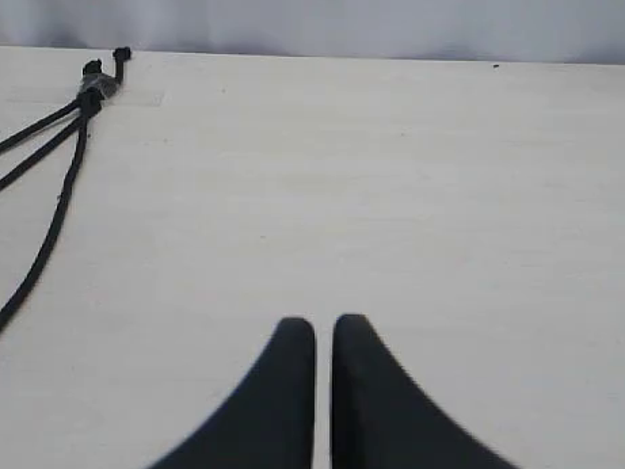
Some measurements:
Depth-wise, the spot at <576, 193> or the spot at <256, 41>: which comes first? the spot at <576, 193>
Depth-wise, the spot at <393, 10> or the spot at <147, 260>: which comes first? the spot at <147, 260>
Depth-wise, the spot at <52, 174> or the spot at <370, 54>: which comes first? the spot at <52, 174>
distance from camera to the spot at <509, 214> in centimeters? 47.3 cm
